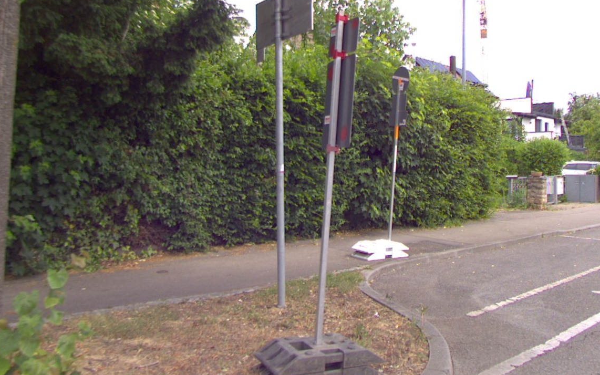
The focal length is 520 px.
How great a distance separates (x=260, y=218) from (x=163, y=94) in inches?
109

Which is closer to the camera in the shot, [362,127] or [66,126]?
[66,126]

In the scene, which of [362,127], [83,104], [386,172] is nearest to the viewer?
[83,104]

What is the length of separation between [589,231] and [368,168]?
5.89m

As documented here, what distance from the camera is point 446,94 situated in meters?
11.8

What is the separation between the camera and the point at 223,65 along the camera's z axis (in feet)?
27.9

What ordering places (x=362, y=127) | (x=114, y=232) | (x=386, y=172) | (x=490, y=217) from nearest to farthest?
(x=114, y=232), (x=362, y=127), (x=386, y=172), (x=490, y=217)

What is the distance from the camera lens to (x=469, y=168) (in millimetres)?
12535

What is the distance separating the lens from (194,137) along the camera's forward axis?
8033mm

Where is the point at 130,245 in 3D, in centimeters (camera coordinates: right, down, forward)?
(-252, 82, 786)

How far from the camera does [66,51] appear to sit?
18.7ft

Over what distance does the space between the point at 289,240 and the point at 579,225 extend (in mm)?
8106

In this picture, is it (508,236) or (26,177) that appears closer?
(26,177)

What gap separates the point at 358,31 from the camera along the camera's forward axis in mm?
3542

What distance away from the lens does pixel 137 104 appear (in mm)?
6783

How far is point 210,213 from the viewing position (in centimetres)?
850

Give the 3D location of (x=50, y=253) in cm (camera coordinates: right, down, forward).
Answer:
(-327, 82, 696)

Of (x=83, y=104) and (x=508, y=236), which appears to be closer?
(x=83, y=104)

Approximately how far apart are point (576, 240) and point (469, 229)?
6.95 feet

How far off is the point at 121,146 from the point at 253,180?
2.32m

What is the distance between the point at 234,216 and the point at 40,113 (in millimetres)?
3436

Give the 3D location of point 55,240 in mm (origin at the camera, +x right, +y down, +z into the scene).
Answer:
(-3277, 682, 7125)

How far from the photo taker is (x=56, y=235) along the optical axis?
7.13 metres
